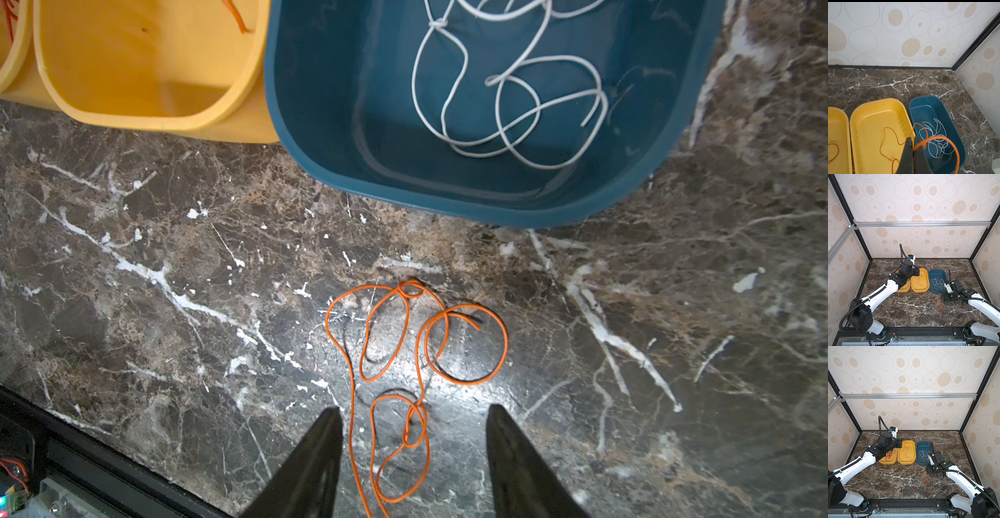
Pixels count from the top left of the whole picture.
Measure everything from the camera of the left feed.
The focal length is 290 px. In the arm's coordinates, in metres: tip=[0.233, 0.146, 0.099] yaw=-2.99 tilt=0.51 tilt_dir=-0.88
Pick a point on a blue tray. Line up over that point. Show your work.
Blue tray: pixel (314, 113)
Where the gripper would land: (451, 337)
Gap right in the image ≈ -0.065 m
Gap up in the image ≈ 0.118 m
Image right, in the arm's axes = (cos(yaw), sin(yaw)) = (cos(-2.99), sin(-2.99)) = (-0.989, -0.151)
Image up, in the arm's axes = (-sin(yaw), cos(yaw)) = (0.151, -0.989)
Move = gap right × image right + gap up × image up = -0.065 × (-0.989, -0.151) + 0.118 × (0.151, -0.989) = (0.082, -0.107) m
New position = tip + move = (0.233, 0.146) + (0.082, -0.107) = (0.315, 0.039) m
Length of the move = √(0.082² + (-0.107)²) = 0.135 m
Lined up before the move (within 0.02 m)? 0.135 ≥ 0.02, so no
